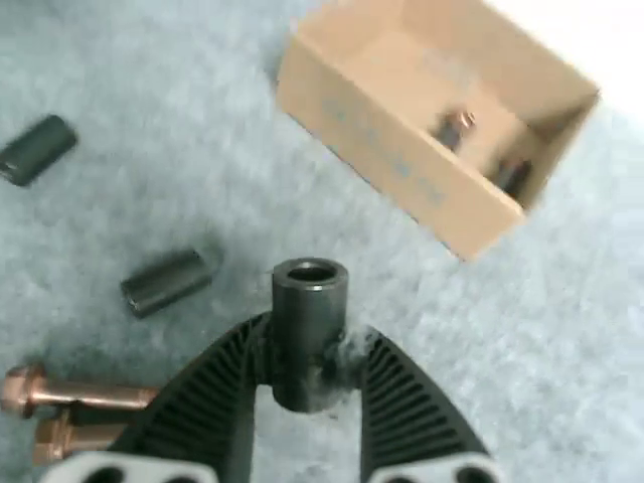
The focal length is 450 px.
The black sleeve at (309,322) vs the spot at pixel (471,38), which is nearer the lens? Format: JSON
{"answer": "black sleeve at (309,322)"}
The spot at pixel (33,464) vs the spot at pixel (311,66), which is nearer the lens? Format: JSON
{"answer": "spot at pixel (33,464)"}
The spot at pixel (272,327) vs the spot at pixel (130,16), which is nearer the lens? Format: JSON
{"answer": "spot at pixel (272,327)"}
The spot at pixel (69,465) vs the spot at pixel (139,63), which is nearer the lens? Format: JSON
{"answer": "spot at pixel (69,465)"}
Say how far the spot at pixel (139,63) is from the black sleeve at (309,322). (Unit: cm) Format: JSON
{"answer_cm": 22.4}
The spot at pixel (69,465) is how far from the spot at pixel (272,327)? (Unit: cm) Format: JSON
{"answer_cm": 5.1}
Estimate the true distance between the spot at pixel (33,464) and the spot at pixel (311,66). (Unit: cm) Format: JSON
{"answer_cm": 20.9}
